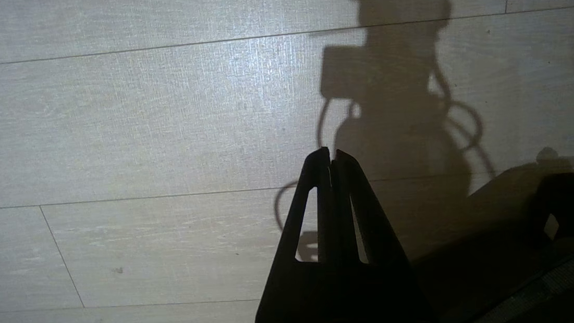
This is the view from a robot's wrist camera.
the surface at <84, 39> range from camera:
42.0 centimetres.
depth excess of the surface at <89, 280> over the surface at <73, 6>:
14.7 centimetres.
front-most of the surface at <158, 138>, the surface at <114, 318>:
The surface at <158, 138>.
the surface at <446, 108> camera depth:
42.0 centimetres.
